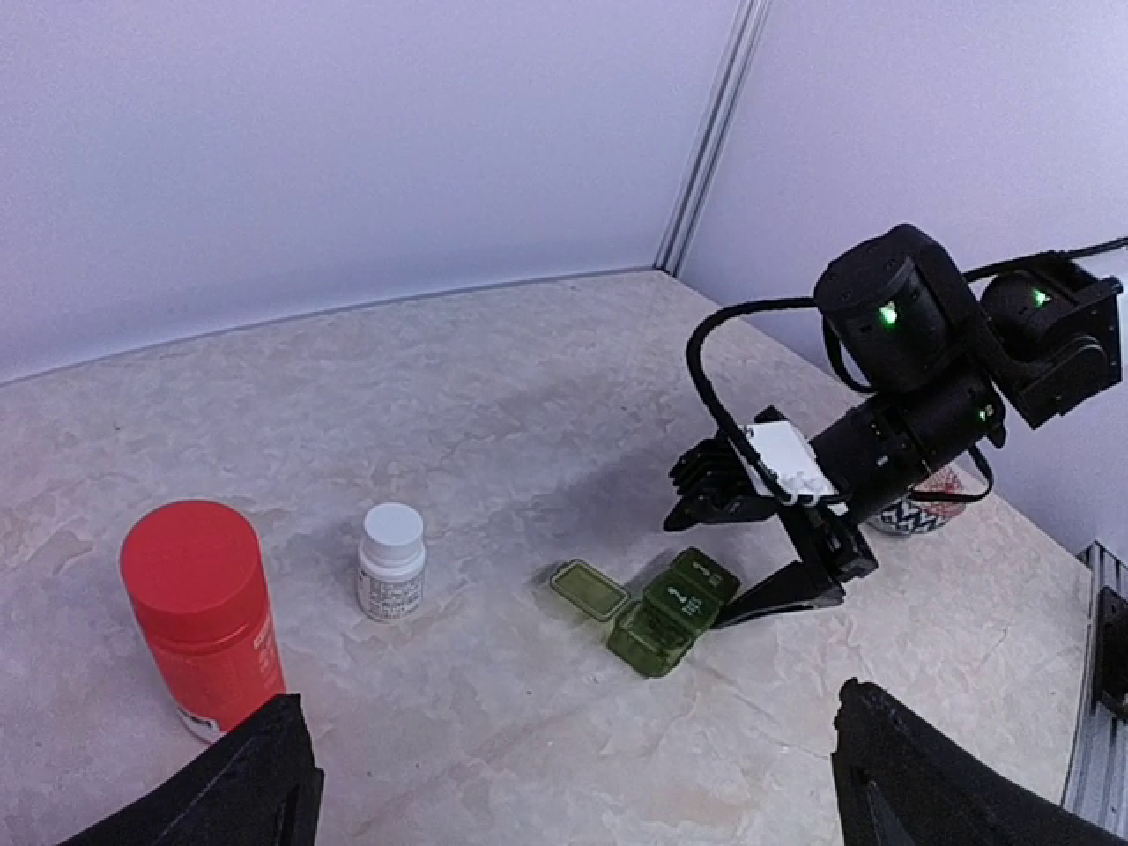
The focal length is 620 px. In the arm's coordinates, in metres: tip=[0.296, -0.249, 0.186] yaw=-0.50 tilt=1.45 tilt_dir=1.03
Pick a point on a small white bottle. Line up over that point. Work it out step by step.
Small white bottle: pixel (393, 554)
Where the gripper would land: below the image
Gap right in the image ≈ -0.051 m
Gap up in the image ≈ 0.147 m
Image right, in the arm's axes = (cos(yaw), sin(yaw)) = (cos(-0.50), sin(-0.50)) = (0.878, -0.479)
Image up, in the arm's axes = (-sin(yaw), cos(yaw)) = (0.479, 0.878)
Move = gap right · image right + gap up · image up = -0.051 · (0.878, -0.479) + 0.147 · (0.479, 0.878) = (0.026, 0.153) m
Target = tip + move = (0.296, -0.249) + (0.026, 0.153) = (0.322, -0.096) m
Length of the move = √(0.026² + 0.153²) = 0.155 m
Lined up before moving (within 0.02 m)? 0.155 ≥ 0.02, so no
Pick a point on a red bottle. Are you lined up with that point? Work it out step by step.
Red bottle: pixel (194, 580)
Where the gripper would land: below the image
Gap right in the image ≈ -0.107 m
Gap up in the image ≈ 0.067 m
Image right, in the arm's axes = (cos(yaw), sin(yaw)) = (cos(-0.50), sin(-0.50)) = (0.878, -0.479)
Image up, in the arm's axes = (-sin(yaw), cos(yaw)) = (0.479, 0.878)
Move = gap right · image right + gap up · image up = -0.107 · (0.878, -0.479) + 0.067 · (0.479, 0.878) = (-0.062, 0.110) m
Target = tip + move = (0.296, -0.249) + (-0.062, 0.110) = (0.234, -0.139) m
Length of the move = √((-0.062)² + 0.110²) = 0.126 m
Lined up (within 0.02 m)? 0.126 ≥ 0.02, so no
